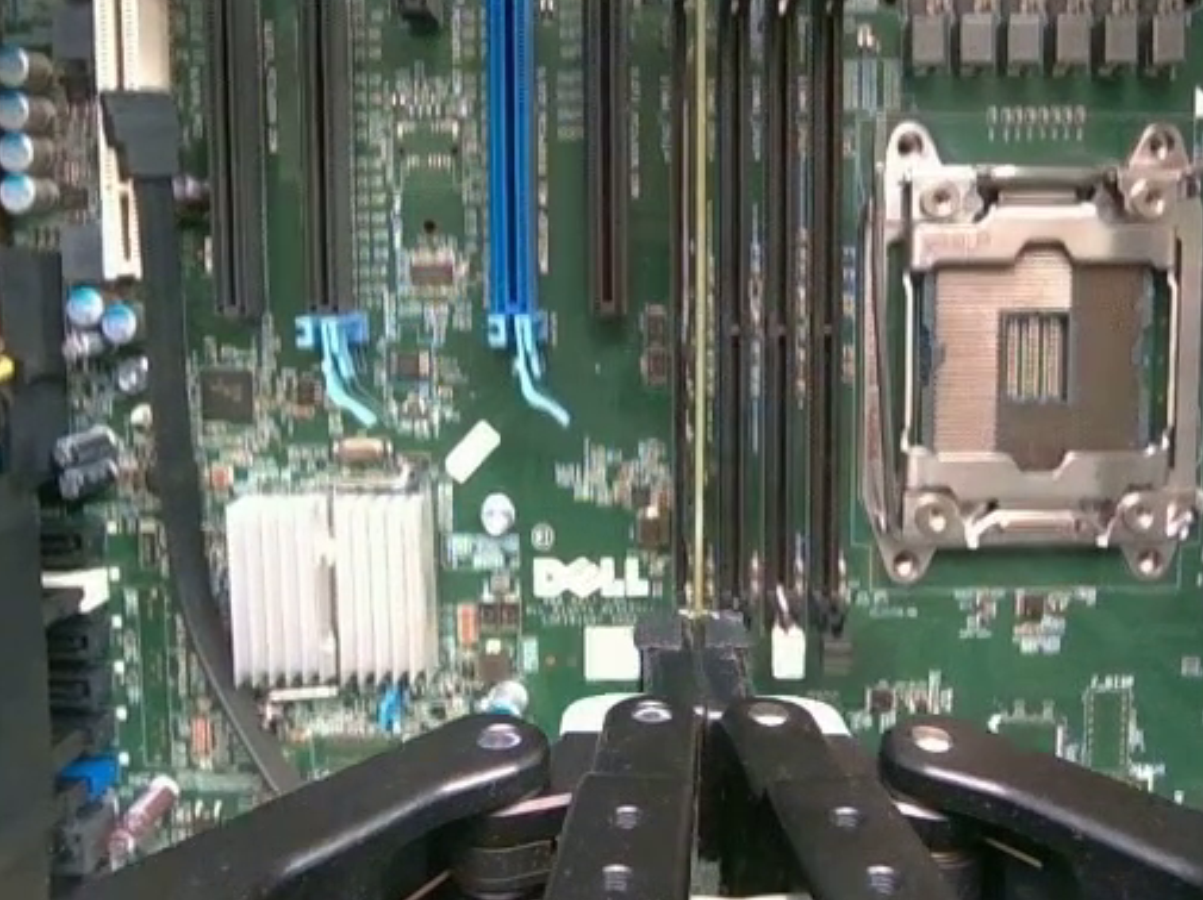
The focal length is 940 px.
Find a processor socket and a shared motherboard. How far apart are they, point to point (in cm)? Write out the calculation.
Processor socket: at (1032, 308), depth ≈ 21.1 cm
Shared motherboard: at (694, 215), depth ≈ 21.2 cm
Offset in the image plane ≈ 7.9 cm
Depth offset = 21.2 - 21.1 = 0.1 cm
Straight-line distance = √(offset in the image plane² + depth offset²) = √(7.9² + 0.1²) = 7.9 cm
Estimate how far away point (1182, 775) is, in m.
0.222
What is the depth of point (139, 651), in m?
0.222
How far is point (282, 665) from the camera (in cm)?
21.2
